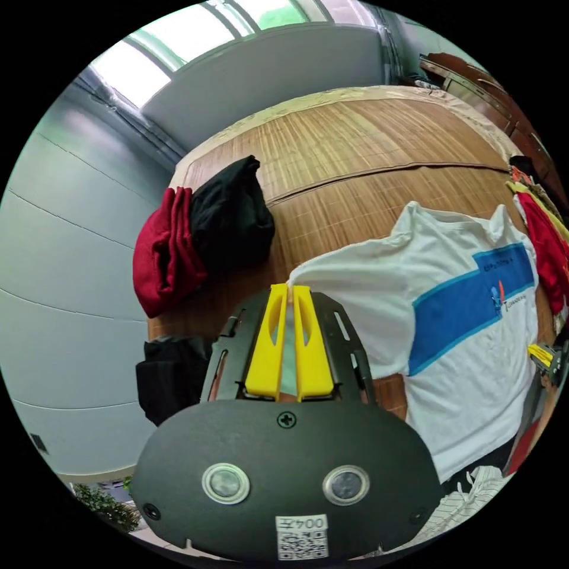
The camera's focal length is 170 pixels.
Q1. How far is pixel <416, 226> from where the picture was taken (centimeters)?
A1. 31.7 cm

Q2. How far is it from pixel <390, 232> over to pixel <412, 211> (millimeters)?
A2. 89 mm

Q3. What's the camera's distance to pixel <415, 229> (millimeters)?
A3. 318 mm

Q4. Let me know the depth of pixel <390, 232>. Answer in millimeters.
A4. 340 mm

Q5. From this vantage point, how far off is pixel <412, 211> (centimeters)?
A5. 31.8 cm

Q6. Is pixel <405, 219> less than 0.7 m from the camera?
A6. yep

